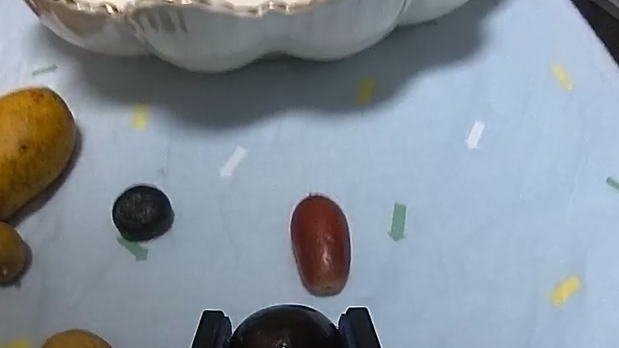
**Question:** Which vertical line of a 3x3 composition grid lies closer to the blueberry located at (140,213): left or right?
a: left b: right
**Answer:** a

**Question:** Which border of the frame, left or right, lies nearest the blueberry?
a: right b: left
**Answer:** b

